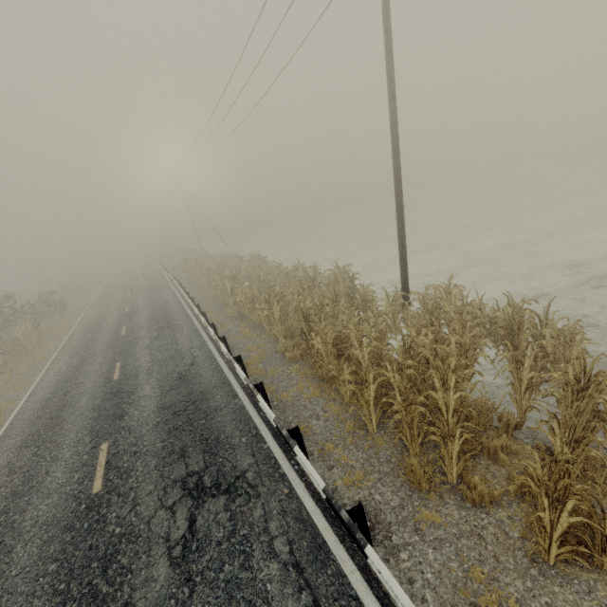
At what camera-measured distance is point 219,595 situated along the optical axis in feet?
14.0

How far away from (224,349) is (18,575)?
20.2 ft

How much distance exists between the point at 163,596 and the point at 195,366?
723cm

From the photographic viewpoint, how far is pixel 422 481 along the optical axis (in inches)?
199

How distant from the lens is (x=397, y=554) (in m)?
4.38

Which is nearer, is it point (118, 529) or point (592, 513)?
point (592, 513)

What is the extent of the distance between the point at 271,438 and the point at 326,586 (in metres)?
3.09

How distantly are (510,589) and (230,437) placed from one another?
551 cm

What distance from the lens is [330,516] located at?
16.5 ft

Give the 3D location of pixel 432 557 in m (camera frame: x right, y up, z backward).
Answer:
(1.82, -3.57, -4.27)

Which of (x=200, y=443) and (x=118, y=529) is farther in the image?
(x=200, y=443)

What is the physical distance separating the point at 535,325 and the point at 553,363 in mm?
929

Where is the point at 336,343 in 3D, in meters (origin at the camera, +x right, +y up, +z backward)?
(1.01, -1.24, -9.36)

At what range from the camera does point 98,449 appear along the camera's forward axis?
7.89 meters

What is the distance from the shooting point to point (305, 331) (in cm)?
965

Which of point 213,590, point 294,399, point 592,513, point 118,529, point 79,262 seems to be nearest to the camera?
point 592,513

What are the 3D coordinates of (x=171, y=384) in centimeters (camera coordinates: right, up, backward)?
(-445, -273, -1021)

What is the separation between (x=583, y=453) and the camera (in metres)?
4.00

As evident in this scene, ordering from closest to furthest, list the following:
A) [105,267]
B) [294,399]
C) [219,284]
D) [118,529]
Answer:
[118,529]
[294,399]
[219,284]
[105,267]

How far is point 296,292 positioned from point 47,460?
9.30m

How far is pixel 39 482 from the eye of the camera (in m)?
7.30

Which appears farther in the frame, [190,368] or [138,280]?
[138,280]
